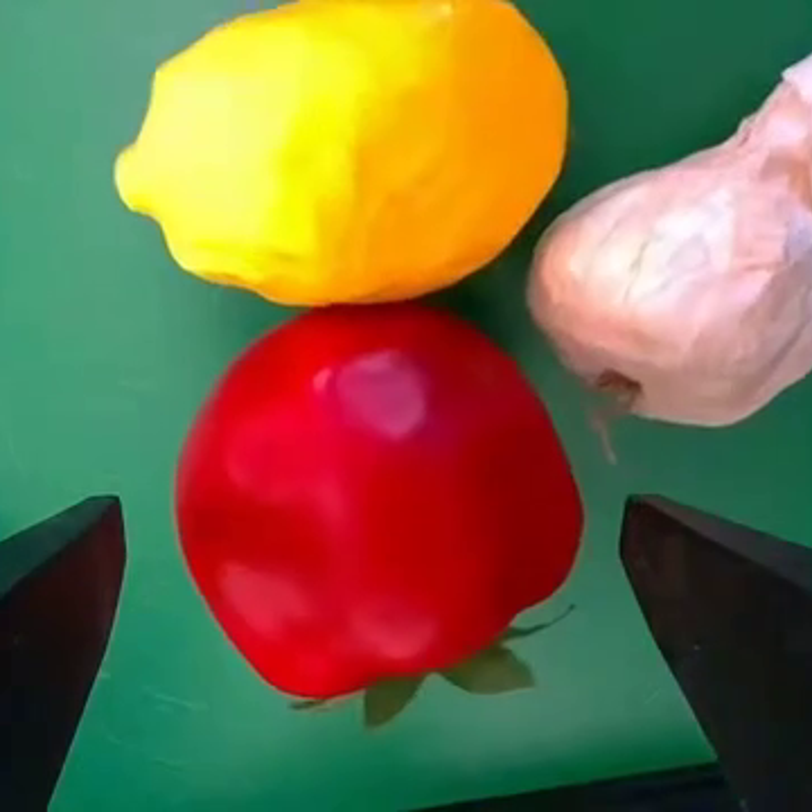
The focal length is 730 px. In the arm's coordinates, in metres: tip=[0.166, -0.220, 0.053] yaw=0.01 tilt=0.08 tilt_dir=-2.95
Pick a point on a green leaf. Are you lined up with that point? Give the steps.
Green leaf: at (492, 673)
Spot straight below the gripper: (373, 540)
Gap right in the picture: about 0.033 m
Gap up in the picture: about -0.073 m
Picture right, in the arm's axes = (cos(yaw), sin(yaw)) = (cos(0.01), sin(0.01)) = (1.000, 0.010)
Picture up, in the arm's axes = (-sin(yaw), cos(yaw)) = (-0.010, 1.000)
Move = gap right * picture right + gap up * picture up = 0.033 * (1.000, 0.010) + (-0.073) * (-0.010, 1.000) = (0.034, -0.073) m
New position = tip + move = (0.166, -0.220) + (0.034, -0.073) = (0.200, -0.293) m
Length of the move = sqrt(0.034^2 + (-0.073)^2) = 0.081 m
Lined up (within 0.02 m)? 0.081 >= 0.02, so no
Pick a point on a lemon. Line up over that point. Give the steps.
Lemon: at (337, 168)
Spot straight below the gripper: (373, 540)
Gap right in the picture: about -0.005 m
Gap up in the picture: about 0.052 m
Picture right, in the arm's axes = (cos(yaw), sin(yaw)) = (cos(0.01), sin(0.01)) = (1.000, 0.010)
Picture up, in the arm's axes = (-sin(yaw), cos(yaw)) = (-0.010, 1.000)
Move = gap right * picture right + gap up * picture up = -0.005 * (1.000, 0.010) + 0.052 * (-0.010, 1.000) = (-0.006, 0.052) m
New position = tip + move = (0.166, -0.220) + (-0.006, 0.052) = (0.160, -0.168) m
Length of the move = sqrt((-0.006)^2 + 0.052^2) = 0.052 m
Already lined up (within 0.02 m)? 0.052 >= 0.02, so no
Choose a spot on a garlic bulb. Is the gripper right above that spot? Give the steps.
Garlic bulb: at (684, 296)
Spot straight below the gripper: (373, 540)
Gap right in the picture: about 0.045 m
Gap up in the picture: about 0.034 m
Picture right, in the arm's axes = (cos(yaw), sin(yaw)) = (cos(0.01), sin(0.01)) = (1.000, 0.010)
Picture up, in the arm's axes = (-sin(yaw), cos(yaw)) = (-0.010, 1.000)
Move = gap right * picture right + gap up * picture up = 0.045 * (1.000, 0.010) + 0.034 * (-0.010, 1.000) = (0.045, 0.034) m
New position = tip + move = (0.166, -0.220) + (0.045, 0.034) = (0.211, -0.186) m
Length of the move = sqrt(0.045^2 + 0.034^2) = 0.056 m
Lined up (within 0.02 m)? 0.056 >= 0.02, so no
